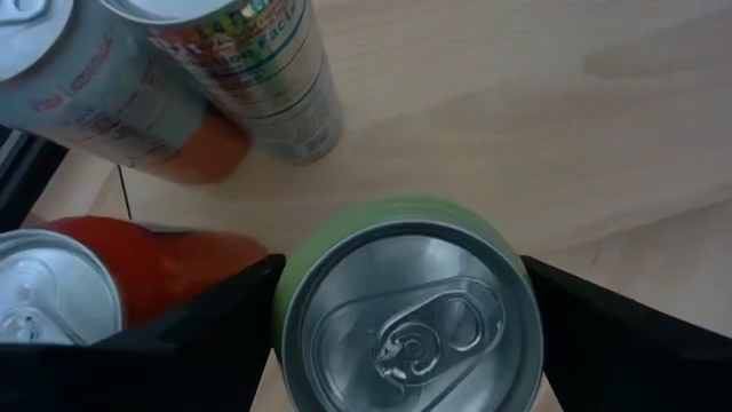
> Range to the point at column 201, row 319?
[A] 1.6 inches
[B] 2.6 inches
B
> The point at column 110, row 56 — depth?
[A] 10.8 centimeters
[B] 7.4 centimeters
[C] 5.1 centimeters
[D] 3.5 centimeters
A
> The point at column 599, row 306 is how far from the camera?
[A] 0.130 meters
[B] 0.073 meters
B
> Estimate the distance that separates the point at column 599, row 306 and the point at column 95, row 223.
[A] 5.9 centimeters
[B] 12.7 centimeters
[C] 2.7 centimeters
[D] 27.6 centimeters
B
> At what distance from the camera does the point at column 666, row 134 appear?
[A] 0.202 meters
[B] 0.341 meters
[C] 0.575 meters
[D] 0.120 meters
A
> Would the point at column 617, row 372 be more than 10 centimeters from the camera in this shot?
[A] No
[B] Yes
A
